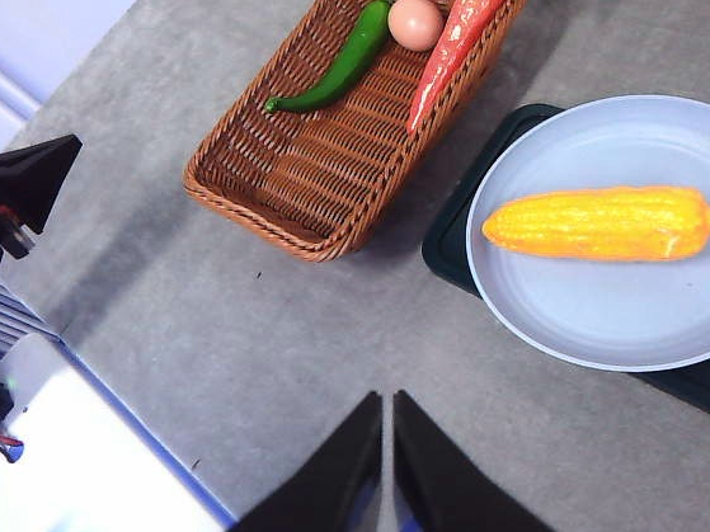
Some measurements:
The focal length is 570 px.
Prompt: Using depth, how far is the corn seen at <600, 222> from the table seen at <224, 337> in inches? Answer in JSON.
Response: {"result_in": 11.9}

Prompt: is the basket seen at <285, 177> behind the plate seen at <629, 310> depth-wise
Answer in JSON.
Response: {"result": true}

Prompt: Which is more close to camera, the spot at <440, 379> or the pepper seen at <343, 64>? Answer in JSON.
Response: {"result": "spot at <440, 379>"}

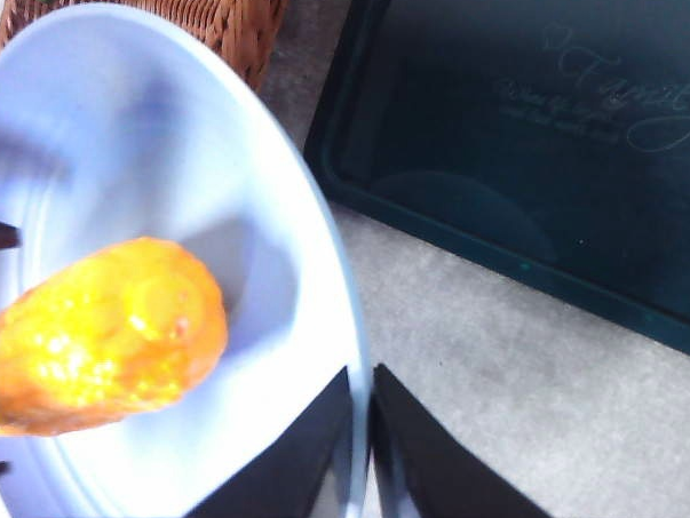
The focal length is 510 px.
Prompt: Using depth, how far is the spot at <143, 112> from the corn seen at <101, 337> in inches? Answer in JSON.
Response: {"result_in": 2.9}

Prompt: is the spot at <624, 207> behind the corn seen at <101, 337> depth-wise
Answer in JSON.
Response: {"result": true}

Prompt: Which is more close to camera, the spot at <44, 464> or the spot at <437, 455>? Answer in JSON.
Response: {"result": "spot at <437, 455>"}

